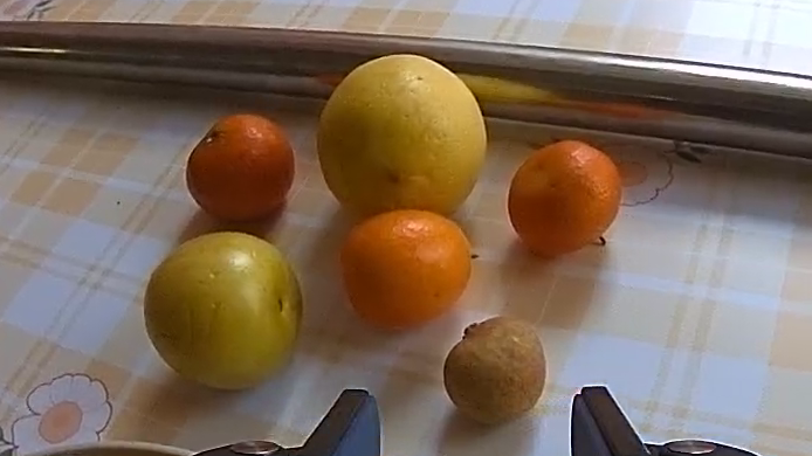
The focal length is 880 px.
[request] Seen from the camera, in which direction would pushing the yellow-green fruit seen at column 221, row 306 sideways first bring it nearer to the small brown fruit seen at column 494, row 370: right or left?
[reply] right
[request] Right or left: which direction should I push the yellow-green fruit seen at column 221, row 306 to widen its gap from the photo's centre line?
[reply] left
